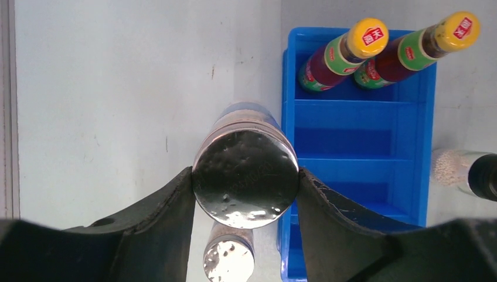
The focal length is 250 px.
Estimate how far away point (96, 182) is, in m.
0.418
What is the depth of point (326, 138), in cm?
41.5
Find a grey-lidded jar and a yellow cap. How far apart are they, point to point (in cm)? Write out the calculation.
Grey-lidded jar: pixel (245, 167), depth ≈ 12.7 cm
Yellow cap: pixel (368, 32), depth ≈ 21.8 cm
Difference across the image ≈ 15.1 cm
Depth difference = 21.8 − 12.7 = 9.1 cm
Straight-line distance = √(difference across the image² + depth difference²) = √(15.1² + 9.1²) = 17.6 cm
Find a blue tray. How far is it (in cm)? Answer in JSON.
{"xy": [357, 130], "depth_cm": 41.4}
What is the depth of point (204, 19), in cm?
40.3
